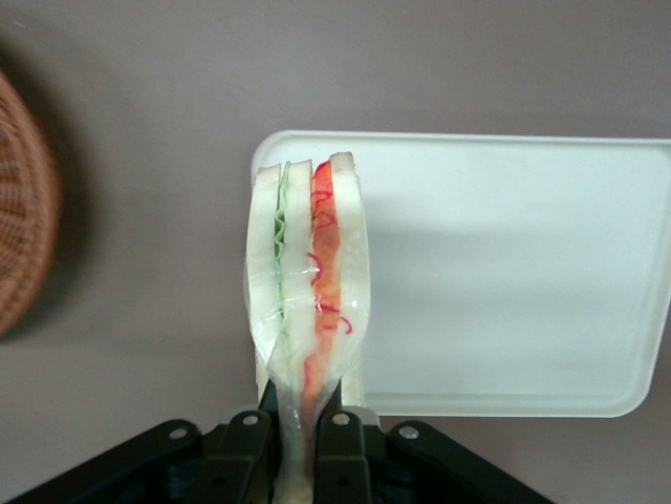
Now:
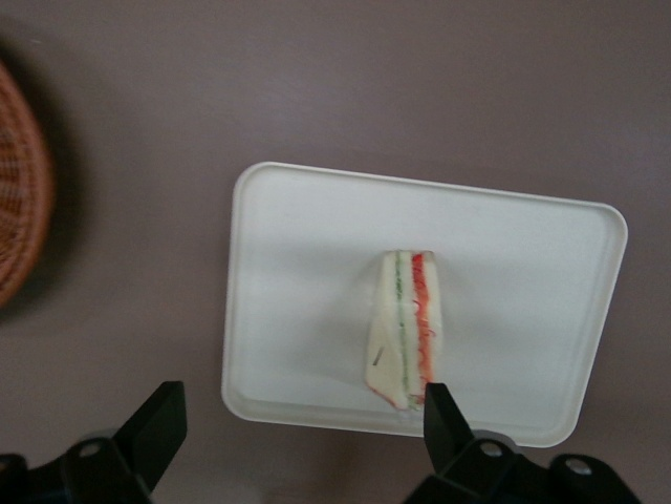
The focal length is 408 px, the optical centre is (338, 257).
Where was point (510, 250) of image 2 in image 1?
[562, 204]
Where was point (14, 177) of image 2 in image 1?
[14, 178]
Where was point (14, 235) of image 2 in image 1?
[22, 240]
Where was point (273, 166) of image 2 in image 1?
[292, 135]
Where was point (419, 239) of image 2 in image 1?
[459, 202]
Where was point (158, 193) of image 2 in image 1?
[170, 179]
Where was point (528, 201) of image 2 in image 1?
[581, 146]
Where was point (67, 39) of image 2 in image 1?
[51, 16]
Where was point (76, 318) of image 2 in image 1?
[98, 323]
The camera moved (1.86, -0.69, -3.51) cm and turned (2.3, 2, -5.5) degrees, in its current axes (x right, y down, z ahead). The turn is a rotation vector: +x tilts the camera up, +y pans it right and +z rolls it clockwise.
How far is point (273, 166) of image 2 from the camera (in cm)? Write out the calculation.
Match in image 1: (292, 135)
Lens distortion: small
Corrected for the turn = (292, 135) rotated by (-2.3, -2, 5.5) degrees = (289, 148)
Parallax in y = 148 - 166 = -18 px
Pixels from centre = 148 - 257 = -109 px
Depth = (focal length * move down - pixels from centre * move ahead) / parallax = (408 * (-0.69) - (-109) * (-3.51)) / (-18) = (-281.52 - 382.59) / (-18) = -664.11 / (-18) = 36.9 cm
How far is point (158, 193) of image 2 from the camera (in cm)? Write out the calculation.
Match in image 1: (170, 179)
Lens distortion: small
Corrected for the turn = (170, 179) rotated by (-2.3, -2, 5.5) degrees = (162, 178)
Parallax in y = 178 - 193 = -15 px
Pixels from centre = 178 - 257 = -79 px
Depth = (focal length * move down - pixels from centre * move ahead) / parallax = (408 * (-0.69) - (-79) * (-3.51)) / (-15) = (-281.52 - 277.29) / (-15) = -558.81 / (-15) = 37.3 cm
